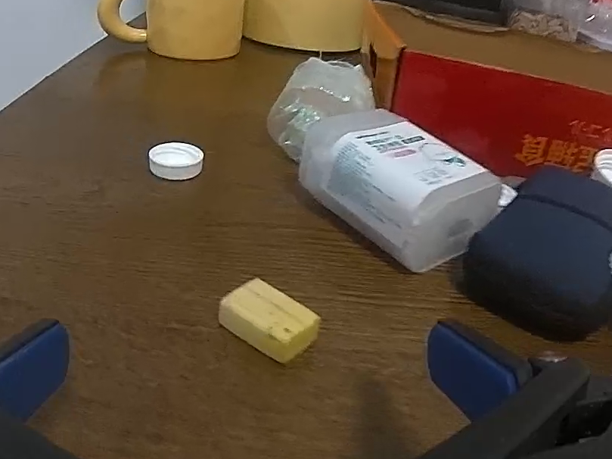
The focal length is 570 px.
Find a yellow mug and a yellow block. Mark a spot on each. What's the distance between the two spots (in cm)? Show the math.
Yellow mug: pixel (195, 15), depth ≈ 50.6 cm
Yellow block: pixel (268, 321), depth ≈ 19.4 cm
Difference in the image plane ≈ 21.1 cm
Depth difference = 50.6 - 19.4 = 31.2 cm
Distance = sqrt(difference in the image plane^2 + depth difference^2) = sqrt(21.1^2 + 31.2^2) = 37.7 cm
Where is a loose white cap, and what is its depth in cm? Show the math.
Position in the image: (176, 160)
Opposite edges: (147, 161), (203, 161)
Span in the image = 203 - 147 = 56 px
Physical span ≈ 3.1 cm
Depth = focal length * physical span / span in the image = 570 * 3.1 / 56 = 31.6 cm
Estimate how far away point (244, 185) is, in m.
0.309
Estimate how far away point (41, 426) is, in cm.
15.6
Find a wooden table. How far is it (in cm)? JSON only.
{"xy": [72, 224], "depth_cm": 25.9}
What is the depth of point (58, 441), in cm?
15.2
